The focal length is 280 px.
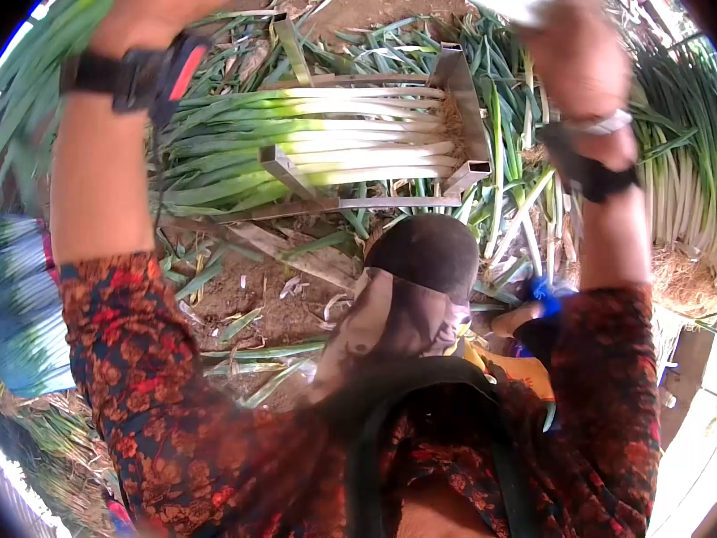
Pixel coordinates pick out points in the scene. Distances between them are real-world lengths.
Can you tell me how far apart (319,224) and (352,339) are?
1.565ft

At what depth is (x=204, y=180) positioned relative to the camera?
0.52 metres

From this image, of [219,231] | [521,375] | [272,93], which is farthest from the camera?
[219,231]

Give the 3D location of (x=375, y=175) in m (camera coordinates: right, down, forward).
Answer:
(0.033, -0.189, 0.534)

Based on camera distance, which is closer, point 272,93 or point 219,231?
point 272,93

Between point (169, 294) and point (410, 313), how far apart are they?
255 millimetres

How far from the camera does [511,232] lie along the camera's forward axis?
72.3cm

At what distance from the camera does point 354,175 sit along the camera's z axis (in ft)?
1.74

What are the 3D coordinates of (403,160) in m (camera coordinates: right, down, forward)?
(0.089, -0.218, 0.518)

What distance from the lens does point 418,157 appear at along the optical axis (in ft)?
1.68

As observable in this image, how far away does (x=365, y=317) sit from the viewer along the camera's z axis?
0.34 meters

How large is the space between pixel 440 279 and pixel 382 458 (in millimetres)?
196

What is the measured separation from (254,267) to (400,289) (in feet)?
1.92

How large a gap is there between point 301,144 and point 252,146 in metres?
0.11

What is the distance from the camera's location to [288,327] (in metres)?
0.79

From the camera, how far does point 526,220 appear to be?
0.70m

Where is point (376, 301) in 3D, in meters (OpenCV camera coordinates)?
(0.022, 0.039, 0.335)

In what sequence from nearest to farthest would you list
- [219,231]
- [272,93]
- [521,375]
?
[521,375], [272,93], [219,231]

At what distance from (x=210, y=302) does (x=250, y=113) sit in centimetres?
58.2

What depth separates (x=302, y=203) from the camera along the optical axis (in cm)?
57.3

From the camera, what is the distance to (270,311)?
30.65 inches

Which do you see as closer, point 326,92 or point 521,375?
point 521,375
